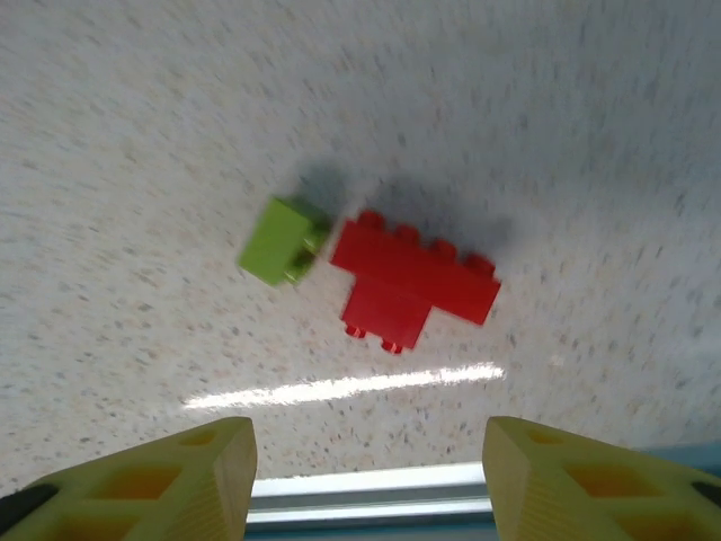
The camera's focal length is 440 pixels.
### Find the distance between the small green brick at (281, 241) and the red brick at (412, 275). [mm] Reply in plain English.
The segment joining the small green brick at (281, 241) and the red brick at (412, 275) has a length of 52 mm.

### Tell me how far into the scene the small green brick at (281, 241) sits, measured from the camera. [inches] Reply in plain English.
The estimated depth of the small green brick at (281, 241) from the camera is 6.7 in.

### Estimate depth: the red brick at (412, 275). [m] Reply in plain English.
From where the picture was taken, the red brick at (412, 275) is about 0.166 m away.

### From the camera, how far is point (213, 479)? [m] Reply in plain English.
Point (213, 479) lies at roughly 0.070 m from the camera.

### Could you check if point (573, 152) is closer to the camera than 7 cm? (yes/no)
No.

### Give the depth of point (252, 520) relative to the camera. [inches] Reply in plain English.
The camera is separated from point (252, 520) by 9.3 in.

